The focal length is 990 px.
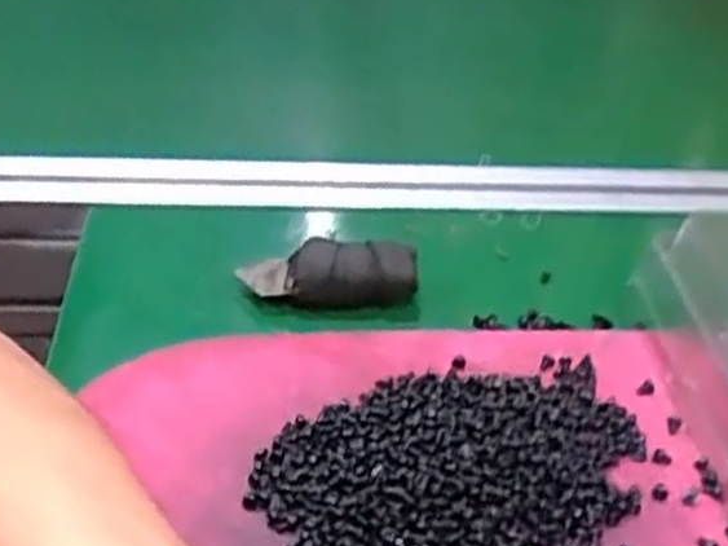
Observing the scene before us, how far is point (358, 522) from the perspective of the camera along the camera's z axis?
30.1cm

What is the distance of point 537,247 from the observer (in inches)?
17.52

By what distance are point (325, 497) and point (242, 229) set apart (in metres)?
0.173

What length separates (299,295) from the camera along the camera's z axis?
40.2 centimetres

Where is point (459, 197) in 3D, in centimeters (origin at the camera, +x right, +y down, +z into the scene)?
(4.7, -3.7, 49.2)

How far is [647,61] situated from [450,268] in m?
0.348

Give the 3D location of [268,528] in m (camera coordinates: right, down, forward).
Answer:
(-0.029, 0.078, 0.301)

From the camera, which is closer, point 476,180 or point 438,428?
point 438,428

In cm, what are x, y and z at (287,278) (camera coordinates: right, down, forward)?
(-3.1, 0.2, 40.1)

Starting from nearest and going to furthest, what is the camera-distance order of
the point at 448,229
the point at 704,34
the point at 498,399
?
the point at 498,399 → the point at 448,229 → the point at 704,34

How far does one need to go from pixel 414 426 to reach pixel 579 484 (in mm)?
56

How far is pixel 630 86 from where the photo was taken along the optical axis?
2.525 ft

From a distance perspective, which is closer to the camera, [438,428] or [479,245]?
[438,428]

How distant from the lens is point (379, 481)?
1.020 ft

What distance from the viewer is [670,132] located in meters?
0.832

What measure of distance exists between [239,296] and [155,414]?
87 millimetres

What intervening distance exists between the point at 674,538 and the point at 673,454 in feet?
0.124

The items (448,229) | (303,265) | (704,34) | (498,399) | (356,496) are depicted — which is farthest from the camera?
(704,34)

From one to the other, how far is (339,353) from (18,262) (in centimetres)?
19.6

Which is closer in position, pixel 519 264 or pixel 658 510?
pixel 658 510

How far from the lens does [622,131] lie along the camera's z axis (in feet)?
2.849

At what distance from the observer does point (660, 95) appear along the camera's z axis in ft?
2.530

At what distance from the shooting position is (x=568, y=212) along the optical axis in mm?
476
